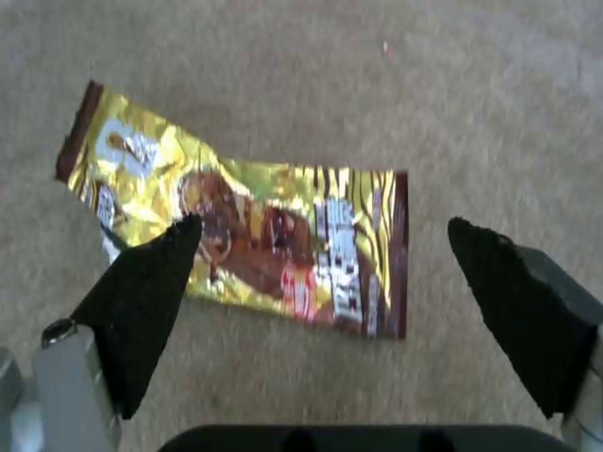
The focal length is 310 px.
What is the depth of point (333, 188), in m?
0.20
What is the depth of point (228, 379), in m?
0.16
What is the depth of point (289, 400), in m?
0.16
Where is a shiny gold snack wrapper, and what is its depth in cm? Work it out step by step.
Position in the image: (304, 243)
Edge pixels: (56, 165), (407, 266)
Size in the image = sqrt((407 - 56)^2 + (266 - 165)^2) = 365 px
Real size: about 20.6 cm
Depth = focal length * real size / size in the image = 310 * 20.6 / 365 = 17.5 cm
